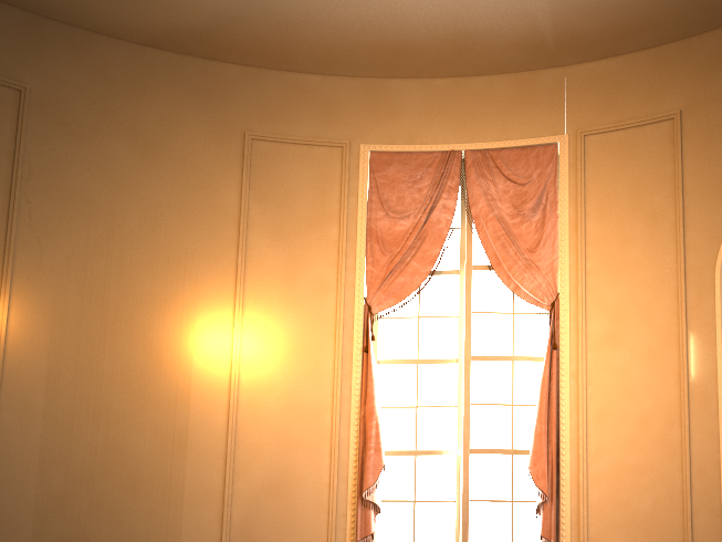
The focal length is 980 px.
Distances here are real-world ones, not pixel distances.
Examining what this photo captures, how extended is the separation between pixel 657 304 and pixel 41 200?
380cm

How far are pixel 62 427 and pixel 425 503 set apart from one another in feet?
7.50

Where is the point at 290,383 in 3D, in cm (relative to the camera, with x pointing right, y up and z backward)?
(-46, -73, -644)

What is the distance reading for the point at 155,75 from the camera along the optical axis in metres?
6.79

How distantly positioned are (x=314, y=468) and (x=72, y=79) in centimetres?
287

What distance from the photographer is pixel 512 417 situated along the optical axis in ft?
20.7

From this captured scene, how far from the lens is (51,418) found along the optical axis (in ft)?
19.6

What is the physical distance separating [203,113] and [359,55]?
110 centimetres

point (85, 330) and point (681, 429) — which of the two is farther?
point (85, 330)

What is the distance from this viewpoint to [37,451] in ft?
19.4

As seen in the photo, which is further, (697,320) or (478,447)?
(478,447)

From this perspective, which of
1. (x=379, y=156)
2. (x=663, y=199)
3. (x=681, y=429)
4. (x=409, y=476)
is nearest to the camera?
(x=681, y=429)

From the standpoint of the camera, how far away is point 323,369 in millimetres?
6471

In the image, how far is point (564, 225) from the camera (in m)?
6.37

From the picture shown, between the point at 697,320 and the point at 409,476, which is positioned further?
the point at 409,476

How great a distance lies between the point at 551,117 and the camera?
6.62 meters

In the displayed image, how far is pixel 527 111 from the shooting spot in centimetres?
670

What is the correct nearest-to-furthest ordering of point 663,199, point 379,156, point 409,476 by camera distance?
point 663,199 → point 409,476 → point 379,156

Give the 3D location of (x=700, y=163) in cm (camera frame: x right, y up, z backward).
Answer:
(209, 67, -594)

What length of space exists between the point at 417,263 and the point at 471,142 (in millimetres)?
931

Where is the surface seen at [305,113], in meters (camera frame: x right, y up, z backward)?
(-0.37, 1.07, -6.95)

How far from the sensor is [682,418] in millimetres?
5596

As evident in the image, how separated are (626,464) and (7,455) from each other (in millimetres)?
3621
